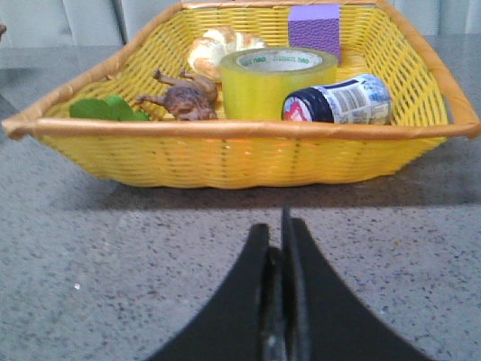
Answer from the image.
<question>A hand sweeping in sideways from the left side of the frame would come level with which one first, the brown toy animal or the purple cube at pixel <312, 23>?
A: the brown toy animal
B: the purple cube</question>
<answer>A</answer>
<question>Reading the camera's view from left to right, is the gripper reached before the purple cube at pixel <312, 23>?
A: no
B: yes</question>
<answer>B</answer>
